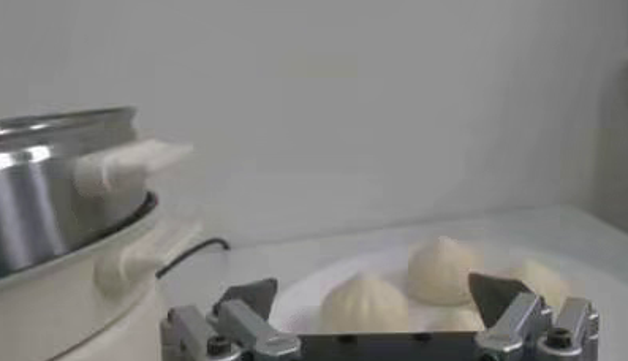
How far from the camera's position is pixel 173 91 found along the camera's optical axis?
0.706 metres

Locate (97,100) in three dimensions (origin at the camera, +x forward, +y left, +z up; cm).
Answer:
(70.8, 28.1, 10.5)

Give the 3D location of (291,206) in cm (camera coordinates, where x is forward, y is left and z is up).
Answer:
(74.4, 2.9, -3.7)

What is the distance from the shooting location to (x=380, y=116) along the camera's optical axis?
2.370ft

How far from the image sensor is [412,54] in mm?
708

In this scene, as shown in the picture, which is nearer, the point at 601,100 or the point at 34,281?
the point at 34,281

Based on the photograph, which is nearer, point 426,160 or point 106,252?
point 106,252

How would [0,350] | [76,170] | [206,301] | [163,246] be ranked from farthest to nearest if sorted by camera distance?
[206,301], [163,246], [76,170], [0,350]

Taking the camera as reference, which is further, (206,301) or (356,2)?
(356,2)

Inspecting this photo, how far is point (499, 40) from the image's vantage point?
710 millimetres

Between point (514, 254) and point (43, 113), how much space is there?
2.037 ft

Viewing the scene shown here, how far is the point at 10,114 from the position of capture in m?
0.715

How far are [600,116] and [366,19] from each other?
377 mm

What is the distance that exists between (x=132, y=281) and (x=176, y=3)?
453 millimetres

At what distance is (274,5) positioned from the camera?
68.6 cm

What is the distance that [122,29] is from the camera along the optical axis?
0.687 metres

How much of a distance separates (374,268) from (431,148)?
0.239m

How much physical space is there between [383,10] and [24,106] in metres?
0.489

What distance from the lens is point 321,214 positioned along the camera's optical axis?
0.748m

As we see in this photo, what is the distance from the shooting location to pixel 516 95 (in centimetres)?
72.6

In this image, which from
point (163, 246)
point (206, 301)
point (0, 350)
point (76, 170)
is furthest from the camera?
point (206, 301)

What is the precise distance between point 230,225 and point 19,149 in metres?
0.465

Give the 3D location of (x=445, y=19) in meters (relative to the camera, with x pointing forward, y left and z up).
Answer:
(0.700, -0.181, 0.220)
